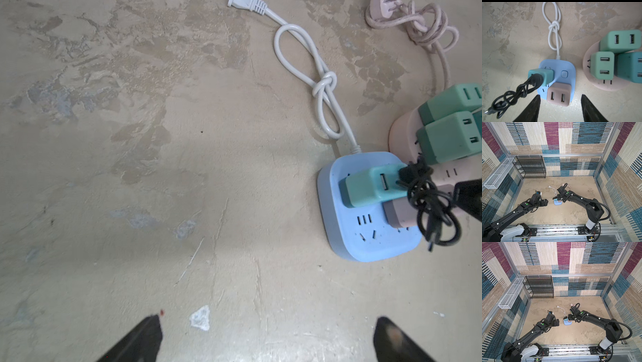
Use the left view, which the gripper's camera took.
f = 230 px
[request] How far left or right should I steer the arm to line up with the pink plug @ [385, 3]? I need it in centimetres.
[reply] 16.3 centimetres right
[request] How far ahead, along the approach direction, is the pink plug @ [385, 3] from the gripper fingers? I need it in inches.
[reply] 12.1 inches
